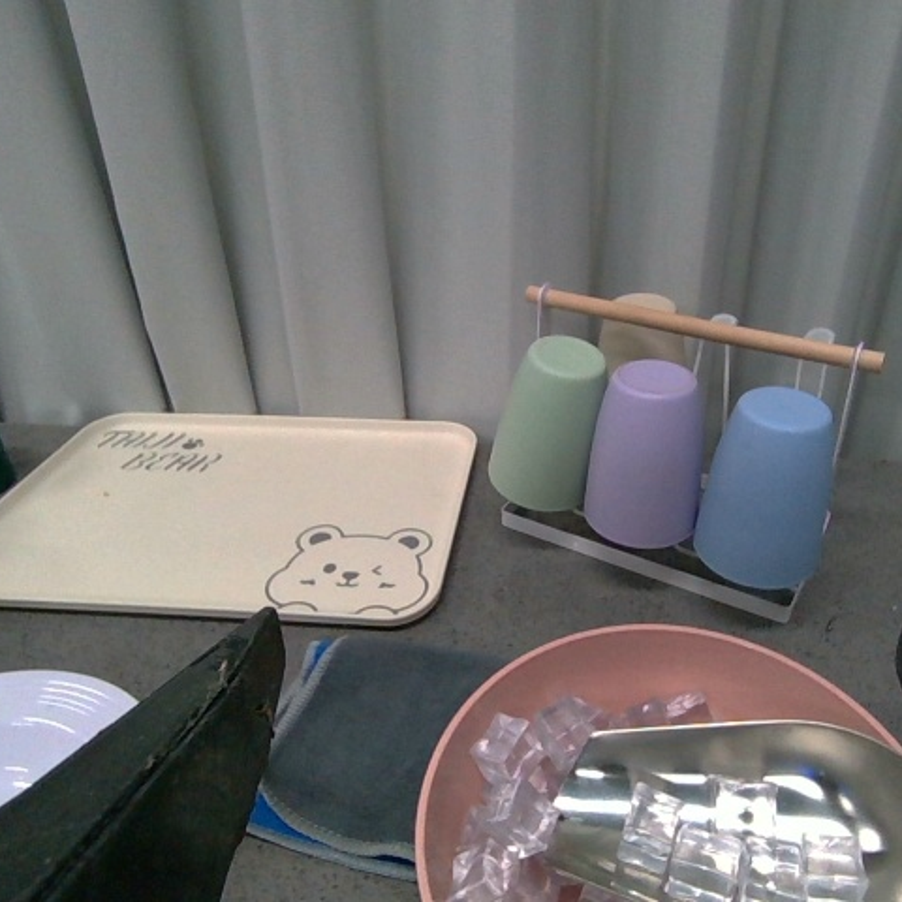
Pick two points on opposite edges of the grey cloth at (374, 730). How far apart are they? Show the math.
True span ~ 12.6 cm
Opposite edges: (332, 859), (404, 644)
Span in the image = sqrt((404 - 332)**2 + (859 - 644)**2) = 227 px
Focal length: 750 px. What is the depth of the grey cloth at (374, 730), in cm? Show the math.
Depth = focal length * true span / span in the image = 750 * 12.6 / 227 = 41.6 cm
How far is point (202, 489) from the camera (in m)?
0.644
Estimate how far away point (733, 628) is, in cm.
50.1
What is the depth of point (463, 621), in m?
0.508
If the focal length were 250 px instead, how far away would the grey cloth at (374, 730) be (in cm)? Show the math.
Depth = focal length * true span / span in the image = 250 * 12.6 / 227 = 13.9 cm
